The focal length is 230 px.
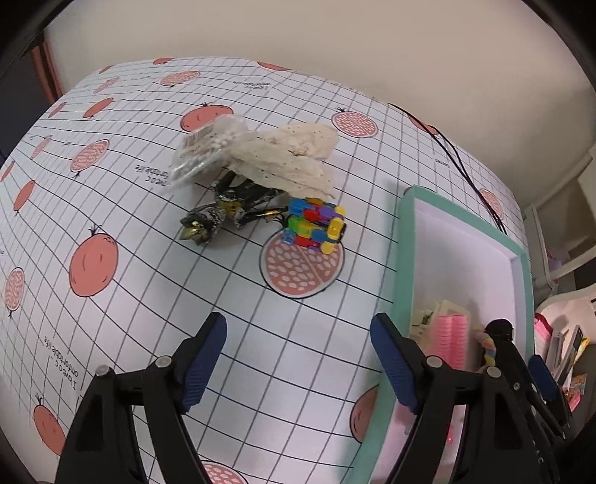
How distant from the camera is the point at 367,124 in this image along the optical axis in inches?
11.77

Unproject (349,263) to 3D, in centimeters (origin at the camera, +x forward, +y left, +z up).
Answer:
(20.6, -4.9, -0.5)

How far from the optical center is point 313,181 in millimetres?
157

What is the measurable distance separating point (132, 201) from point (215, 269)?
13.0 cm

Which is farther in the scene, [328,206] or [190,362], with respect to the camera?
[328,206]

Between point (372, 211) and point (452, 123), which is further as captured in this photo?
point (452, 123)

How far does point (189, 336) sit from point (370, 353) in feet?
0.494

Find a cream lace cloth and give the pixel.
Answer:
(291, 156)

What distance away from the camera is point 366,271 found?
206mm

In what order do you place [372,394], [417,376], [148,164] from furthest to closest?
[148,164]
[372,394]
[417,376]

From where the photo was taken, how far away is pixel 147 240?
0.602ft

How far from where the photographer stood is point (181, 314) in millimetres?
166

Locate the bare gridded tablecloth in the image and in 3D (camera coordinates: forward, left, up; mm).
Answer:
(130, 298), at (161, 145, -36)

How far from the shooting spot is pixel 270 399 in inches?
5.99

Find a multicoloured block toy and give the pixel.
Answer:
[315, 223]

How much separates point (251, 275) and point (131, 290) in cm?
11.2

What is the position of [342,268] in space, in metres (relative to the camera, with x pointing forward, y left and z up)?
(0.203, -0.041, -0.009)

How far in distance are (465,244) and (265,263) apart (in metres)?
0.249

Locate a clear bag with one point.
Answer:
[209, 149]

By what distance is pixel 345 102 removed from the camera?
315 mm

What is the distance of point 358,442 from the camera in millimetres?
145
